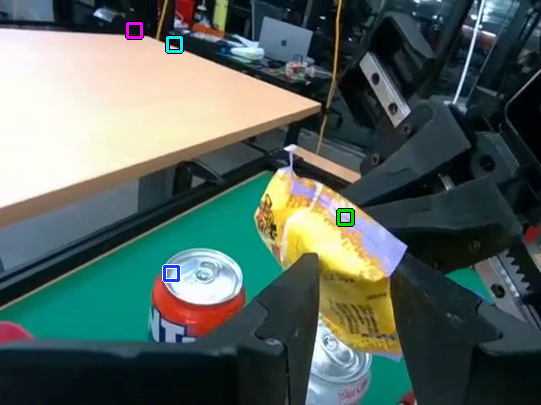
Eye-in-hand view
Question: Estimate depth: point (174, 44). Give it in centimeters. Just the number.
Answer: 204.4

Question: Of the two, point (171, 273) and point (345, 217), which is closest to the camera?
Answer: point (345, 217)

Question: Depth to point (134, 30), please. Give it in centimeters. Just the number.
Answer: 205.0

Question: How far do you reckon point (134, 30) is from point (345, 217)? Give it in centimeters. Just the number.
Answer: 227.6

